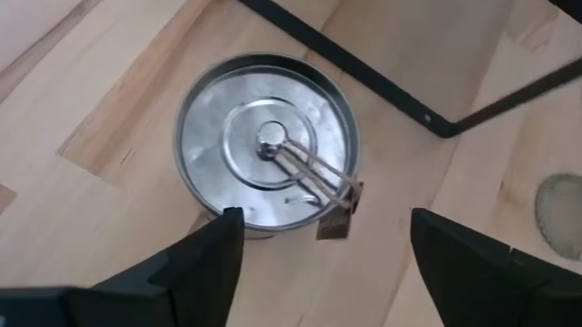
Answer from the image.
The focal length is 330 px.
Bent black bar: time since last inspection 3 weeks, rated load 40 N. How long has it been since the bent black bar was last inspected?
It was last inspected 3 weeks ago.
Is point (262, 155) further back in the scene than point (416, 106)?
No.
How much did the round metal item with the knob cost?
I can't tell its price from the photo.
Would you say the tabletop at (68, 116) lies more than 0.1 m from where the camera is?
Yes.
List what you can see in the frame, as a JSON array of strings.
["round silver metal lid or container with a center knob", "loop of cord or band on the knob", "small brown tab", "bent black metal bar", "round grey object at the right edge", "two black gripper fingers", "light wood surface"]
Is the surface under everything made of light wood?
Yes, it's a light wood surface with visible grain.
